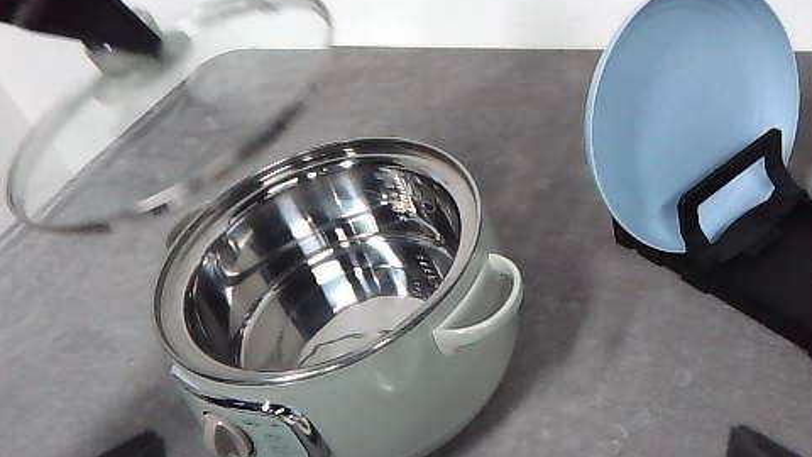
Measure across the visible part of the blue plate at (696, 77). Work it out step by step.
Real size ≈ 19.1 cm
Edge pixels: (598, 185), (780, 26)
Size in the image = √((780 − 598)² + (185 − 26)²) = 242 px
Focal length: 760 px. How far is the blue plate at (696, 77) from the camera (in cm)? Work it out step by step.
Distance from the camera = focal length × real size / size in the image = 760 × 19.1 / 242 = 60.0 cm
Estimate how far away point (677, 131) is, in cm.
59.0
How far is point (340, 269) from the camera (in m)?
0.63
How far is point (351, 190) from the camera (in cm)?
60.0
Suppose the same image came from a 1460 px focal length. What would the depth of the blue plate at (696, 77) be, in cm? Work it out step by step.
Distance from the camera = focal length × real size / size in the image = 1460 × 19.1 / 242 = 115.2 cm
